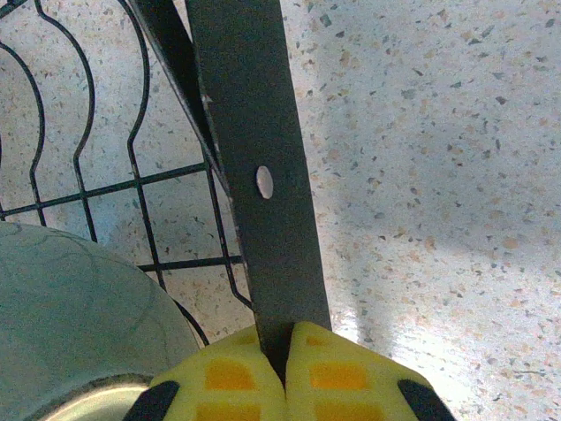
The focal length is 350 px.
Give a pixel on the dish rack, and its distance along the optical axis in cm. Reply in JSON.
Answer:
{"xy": [255, 157], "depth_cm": 8.3}

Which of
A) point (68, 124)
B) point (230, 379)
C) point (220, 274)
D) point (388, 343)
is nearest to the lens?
point (230, 379)

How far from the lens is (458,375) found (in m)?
0.124

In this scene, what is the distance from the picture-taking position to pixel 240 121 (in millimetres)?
79

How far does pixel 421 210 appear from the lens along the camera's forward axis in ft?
0.396

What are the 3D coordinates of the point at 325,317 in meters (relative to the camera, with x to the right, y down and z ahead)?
(0.015, 0.036, 0.117)

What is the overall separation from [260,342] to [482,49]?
0.108 meters

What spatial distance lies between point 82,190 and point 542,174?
211 mm

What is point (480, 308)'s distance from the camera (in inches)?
4.64

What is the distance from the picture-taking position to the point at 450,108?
11.2 cm

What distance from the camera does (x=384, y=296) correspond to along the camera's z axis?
0.430 feet

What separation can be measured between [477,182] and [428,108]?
2.9 cm

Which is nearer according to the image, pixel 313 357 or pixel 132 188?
pixel 313 357

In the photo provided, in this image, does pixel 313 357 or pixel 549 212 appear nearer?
pixel 313 357

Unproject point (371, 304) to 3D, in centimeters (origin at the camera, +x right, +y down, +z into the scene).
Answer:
(3.5, 3.7, 13.4)

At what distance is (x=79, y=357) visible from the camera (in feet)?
0.272

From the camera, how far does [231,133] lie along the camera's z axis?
75 millimetres
